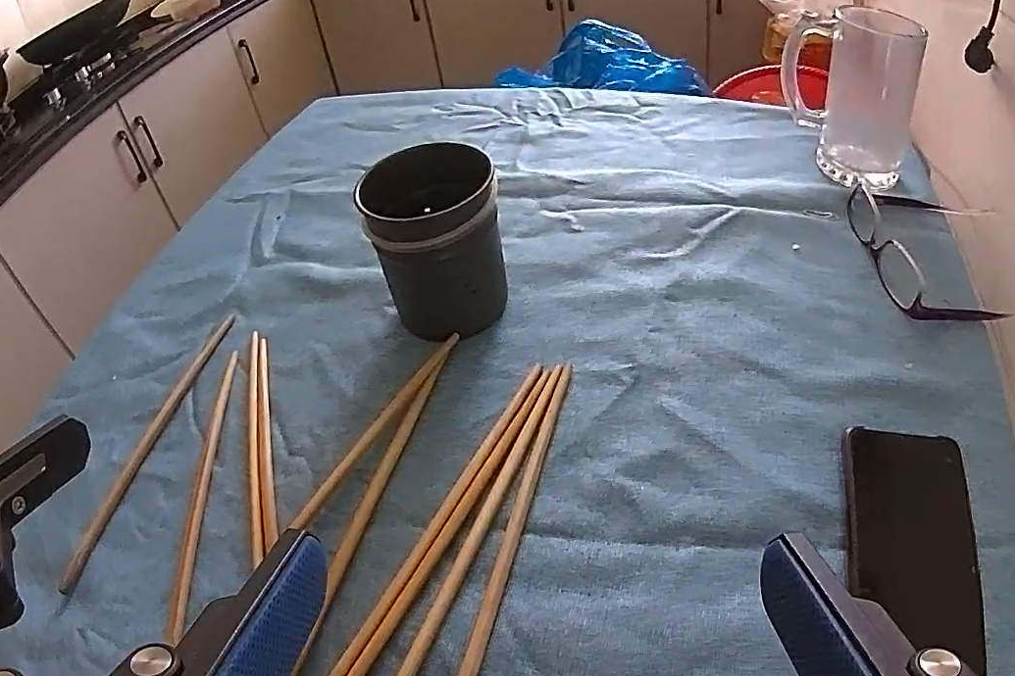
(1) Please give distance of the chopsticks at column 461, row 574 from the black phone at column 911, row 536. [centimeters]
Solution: ~22.3 centimeters
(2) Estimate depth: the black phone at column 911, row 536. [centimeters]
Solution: ~25.2 centimeters
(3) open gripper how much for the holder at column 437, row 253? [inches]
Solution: ~2.8 inches
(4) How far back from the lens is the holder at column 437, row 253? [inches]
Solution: ~12.6 inches
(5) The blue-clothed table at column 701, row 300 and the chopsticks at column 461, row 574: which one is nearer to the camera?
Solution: the chopsticks
